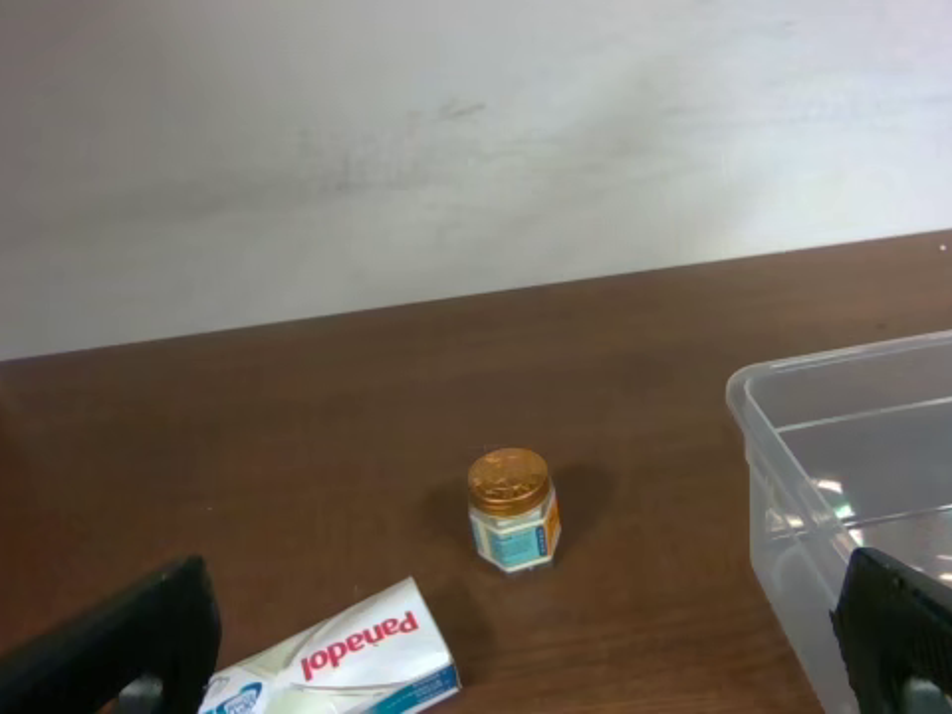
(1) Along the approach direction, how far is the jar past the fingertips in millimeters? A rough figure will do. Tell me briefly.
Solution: 170 millimetres from the fingertips.
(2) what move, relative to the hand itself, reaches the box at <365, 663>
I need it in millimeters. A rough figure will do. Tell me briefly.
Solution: You'd move 66 millimetres to the left, 152 millimetres down and 107 millimetres forward.
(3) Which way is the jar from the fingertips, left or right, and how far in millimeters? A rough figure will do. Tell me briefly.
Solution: Looks like 7 millimetres to the left.
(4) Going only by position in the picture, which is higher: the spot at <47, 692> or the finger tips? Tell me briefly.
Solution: The finger tips are higher in the picture.
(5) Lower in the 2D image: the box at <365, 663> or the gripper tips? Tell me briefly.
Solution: The box at <365, 663> is lower in the 2D image.
